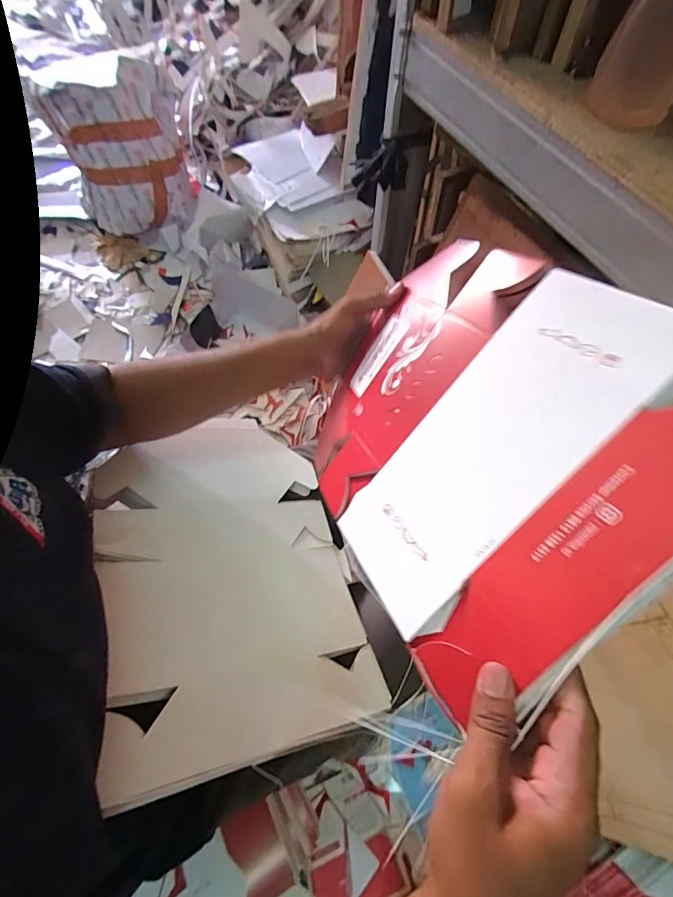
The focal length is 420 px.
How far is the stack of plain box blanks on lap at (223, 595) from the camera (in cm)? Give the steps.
Edge pixels: (139, 445), (248, 767)
Actual span ≈ 37.5 cm
Span in pixels = √((248 - 139)² + (767 - 445)²) = 340 px
Depth = focal length × actual span / span in pixels = 420 × 37.5 / 340 = 46.3 cm
